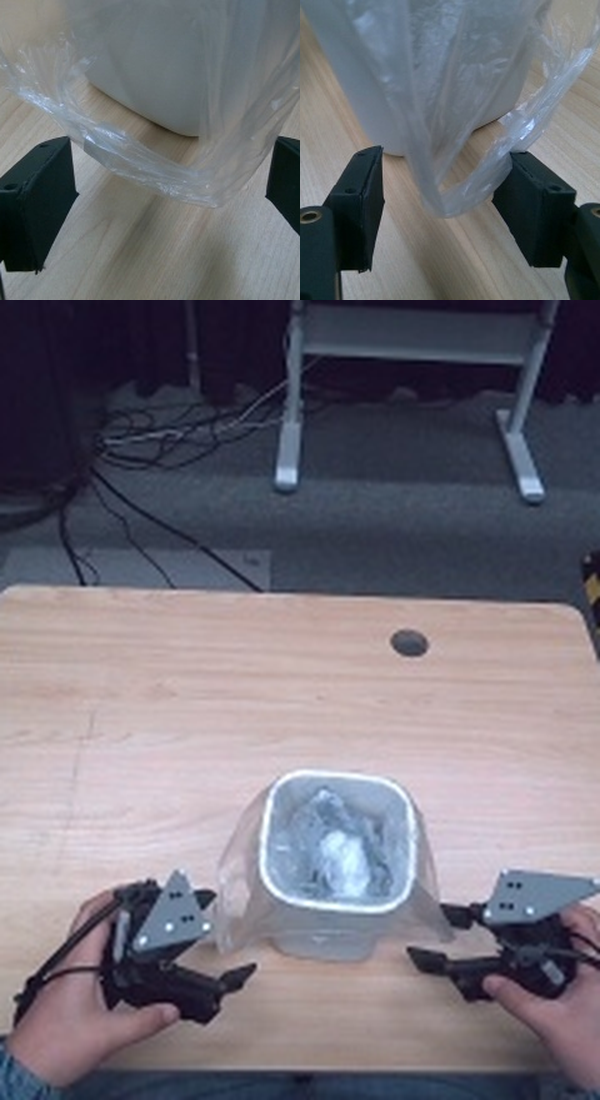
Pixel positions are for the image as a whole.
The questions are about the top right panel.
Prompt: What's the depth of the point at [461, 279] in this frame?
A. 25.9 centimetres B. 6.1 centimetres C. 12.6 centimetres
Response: C

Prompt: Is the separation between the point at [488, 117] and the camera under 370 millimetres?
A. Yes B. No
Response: A

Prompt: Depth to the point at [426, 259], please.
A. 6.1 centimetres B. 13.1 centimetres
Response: B

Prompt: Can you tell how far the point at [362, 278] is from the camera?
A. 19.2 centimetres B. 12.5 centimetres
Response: B

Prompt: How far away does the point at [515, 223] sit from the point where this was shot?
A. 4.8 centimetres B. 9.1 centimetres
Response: B

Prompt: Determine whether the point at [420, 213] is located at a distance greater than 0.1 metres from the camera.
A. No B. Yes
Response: B

